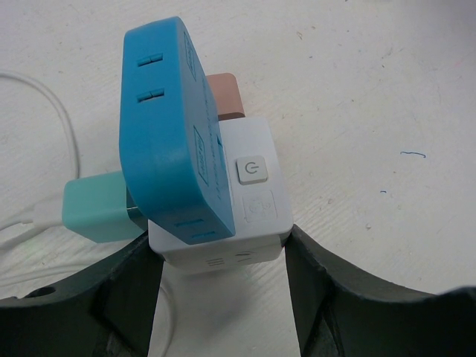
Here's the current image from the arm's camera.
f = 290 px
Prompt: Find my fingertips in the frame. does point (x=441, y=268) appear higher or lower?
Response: Lower.

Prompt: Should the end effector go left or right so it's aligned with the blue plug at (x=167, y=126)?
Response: Left.

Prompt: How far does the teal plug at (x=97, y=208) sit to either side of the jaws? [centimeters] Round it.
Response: Left by 6 cm.

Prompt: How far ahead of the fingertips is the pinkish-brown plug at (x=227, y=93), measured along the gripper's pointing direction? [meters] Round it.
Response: 0.06 m.

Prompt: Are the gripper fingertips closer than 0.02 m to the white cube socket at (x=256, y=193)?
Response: No.

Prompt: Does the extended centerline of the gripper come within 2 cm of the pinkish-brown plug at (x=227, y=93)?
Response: No.

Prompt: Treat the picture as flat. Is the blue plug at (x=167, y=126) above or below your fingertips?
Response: Above.

